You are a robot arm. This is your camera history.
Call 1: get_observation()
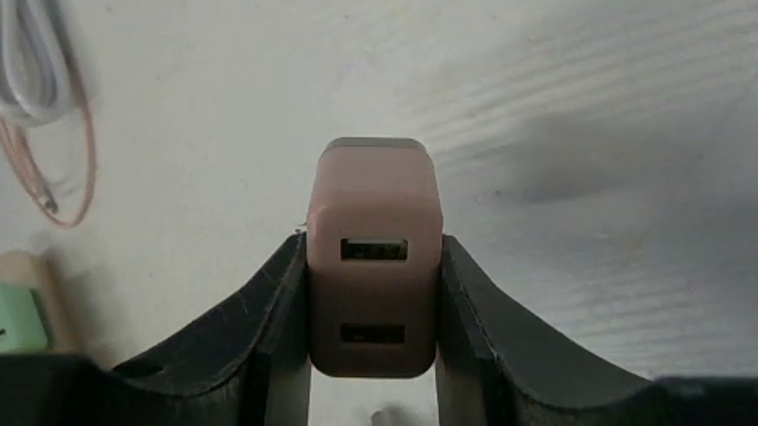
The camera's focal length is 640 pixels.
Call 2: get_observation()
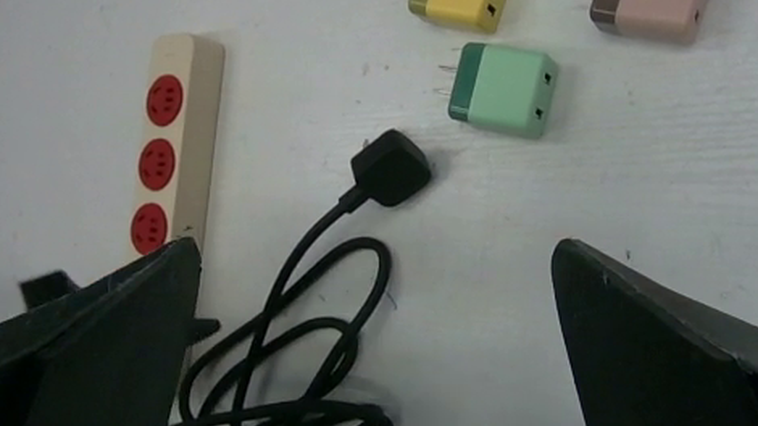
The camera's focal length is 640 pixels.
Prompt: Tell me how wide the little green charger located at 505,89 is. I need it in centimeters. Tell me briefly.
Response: 4.9 centimeters or so.

